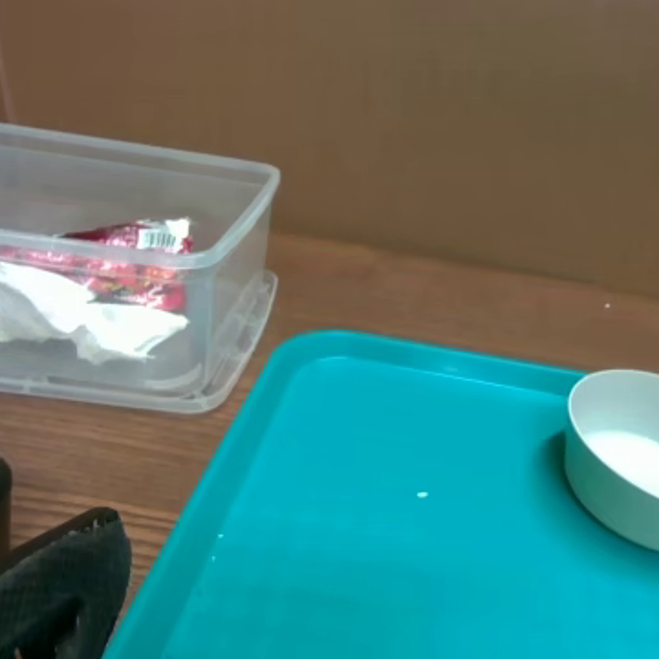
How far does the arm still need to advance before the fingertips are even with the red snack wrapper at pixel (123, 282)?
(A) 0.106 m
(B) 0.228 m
(B)
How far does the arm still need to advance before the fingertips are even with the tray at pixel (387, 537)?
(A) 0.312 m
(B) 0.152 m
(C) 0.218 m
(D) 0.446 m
(B)
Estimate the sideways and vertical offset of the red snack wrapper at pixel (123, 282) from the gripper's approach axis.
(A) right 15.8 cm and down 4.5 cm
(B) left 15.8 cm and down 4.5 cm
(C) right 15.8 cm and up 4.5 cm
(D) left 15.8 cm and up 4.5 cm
(B)
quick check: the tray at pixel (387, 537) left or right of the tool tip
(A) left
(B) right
(A)
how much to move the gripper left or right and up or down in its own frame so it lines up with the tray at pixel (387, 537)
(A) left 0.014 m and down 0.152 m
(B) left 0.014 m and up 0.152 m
(A)
